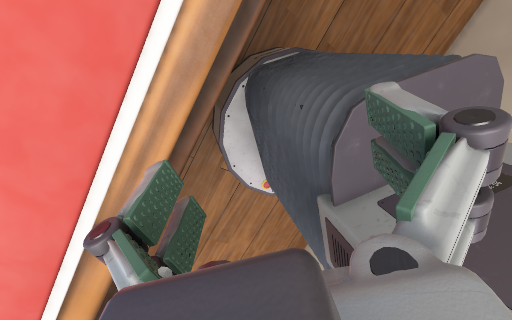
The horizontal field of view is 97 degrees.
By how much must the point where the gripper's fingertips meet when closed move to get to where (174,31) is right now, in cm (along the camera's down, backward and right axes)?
(-11.8, -7.1, -8.3)

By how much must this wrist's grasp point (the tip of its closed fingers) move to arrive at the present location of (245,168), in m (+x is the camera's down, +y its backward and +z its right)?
(0.032, -0.760, -0.051)

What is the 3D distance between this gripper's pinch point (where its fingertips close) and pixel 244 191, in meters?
1.136

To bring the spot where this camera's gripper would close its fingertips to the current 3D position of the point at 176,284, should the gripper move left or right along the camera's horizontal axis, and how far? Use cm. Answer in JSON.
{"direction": "left", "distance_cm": 2.0}

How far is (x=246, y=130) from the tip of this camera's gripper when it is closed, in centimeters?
70.4

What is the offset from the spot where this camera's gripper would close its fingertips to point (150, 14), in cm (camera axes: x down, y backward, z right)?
(-12.0, -5.0, -9.5)

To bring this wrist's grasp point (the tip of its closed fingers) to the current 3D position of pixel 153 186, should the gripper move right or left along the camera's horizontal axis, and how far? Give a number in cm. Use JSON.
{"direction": "left", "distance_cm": 6.1}

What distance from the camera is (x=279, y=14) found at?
3.068ft

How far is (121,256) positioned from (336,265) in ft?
1.412

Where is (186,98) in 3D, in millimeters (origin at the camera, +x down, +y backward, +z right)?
(-63, -234, -71)

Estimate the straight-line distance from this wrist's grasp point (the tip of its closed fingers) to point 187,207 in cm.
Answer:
5.8

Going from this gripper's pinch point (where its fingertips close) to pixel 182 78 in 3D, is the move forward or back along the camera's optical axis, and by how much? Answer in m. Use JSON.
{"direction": "forward", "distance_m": 0.089}

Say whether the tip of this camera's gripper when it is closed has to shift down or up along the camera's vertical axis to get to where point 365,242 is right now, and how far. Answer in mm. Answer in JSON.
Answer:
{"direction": "down", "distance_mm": 16}

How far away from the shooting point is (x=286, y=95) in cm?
47.9

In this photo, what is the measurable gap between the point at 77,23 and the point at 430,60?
471 millimetres

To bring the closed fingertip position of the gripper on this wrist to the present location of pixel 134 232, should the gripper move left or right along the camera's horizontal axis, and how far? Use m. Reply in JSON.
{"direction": "left", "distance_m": 0.065}

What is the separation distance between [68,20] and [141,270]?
204 mm

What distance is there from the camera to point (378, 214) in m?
0.332

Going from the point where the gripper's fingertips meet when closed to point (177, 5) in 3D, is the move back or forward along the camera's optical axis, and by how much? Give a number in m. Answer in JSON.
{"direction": "forward", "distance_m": 0.058}

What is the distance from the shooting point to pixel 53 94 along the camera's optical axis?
18.9 centimetres
